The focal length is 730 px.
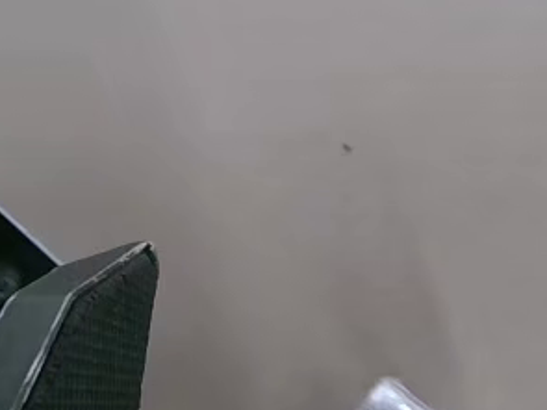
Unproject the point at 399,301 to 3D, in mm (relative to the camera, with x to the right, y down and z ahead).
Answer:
(29, 22, 165)

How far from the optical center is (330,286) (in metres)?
0.17

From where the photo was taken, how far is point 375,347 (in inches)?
6.25

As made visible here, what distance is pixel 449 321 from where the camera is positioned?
16.0 centimetres

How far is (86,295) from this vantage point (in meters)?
0.08

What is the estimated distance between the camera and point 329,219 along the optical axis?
0.589 feet

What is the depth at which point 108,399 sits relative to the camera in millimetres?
83

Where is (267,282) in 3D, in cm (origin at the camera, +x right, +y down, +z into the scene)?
(-0.1, 1.8, 17.1)

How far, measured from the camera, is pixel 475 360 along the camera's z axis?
0.15 m

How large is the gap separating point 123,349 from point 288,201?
0.10 meters

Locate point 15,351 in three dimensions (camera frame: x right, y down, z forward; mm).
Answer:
(-24, 14, 69)

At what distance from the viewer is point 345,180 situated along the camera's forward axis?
0.18 m

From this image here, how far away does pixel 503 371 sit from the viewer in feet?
0.48

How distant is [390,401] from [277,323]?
1.78 inches
